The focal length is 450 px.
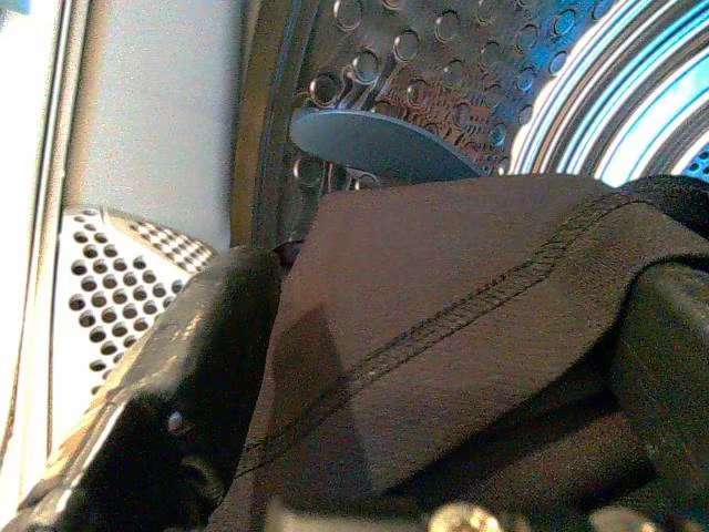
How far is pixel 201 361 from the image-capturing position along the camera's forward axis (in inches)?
2.37

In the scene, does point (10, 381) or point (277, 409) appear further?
point (10, 381)

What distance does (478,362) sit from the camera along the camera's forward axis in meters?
0.079

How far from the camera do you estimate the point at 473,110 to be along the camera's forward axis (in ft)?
1.381

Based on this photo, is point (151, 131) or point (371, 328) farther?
point (151, 131)

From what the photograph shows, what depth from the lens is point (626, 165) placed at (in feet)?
1.611

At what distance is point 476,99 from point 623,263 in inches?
14.84

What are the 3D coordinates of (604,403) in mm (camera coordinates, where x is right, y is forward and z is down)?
(46, 83, 26)

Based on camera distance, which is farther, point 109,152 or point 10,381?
point 109,152

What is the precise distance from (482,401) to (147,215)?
7.47 inches

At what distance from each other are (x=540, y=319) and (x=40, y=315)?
0.173 m

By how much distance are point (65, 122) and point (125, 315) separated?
0.281 feet

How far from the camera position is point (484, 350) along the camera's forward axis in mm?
80

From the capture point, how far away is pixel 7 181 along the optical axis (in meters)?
0.176

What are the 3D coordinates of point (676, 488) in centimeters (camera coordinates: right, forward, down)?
(4.9, 6.9, 3.5)

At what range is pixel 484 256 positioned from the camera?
89 mm

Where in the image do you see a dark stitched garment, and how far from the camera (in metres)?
(464, 333), 0.082 metres

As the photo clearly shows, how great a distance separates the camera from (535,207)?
0.090 metres
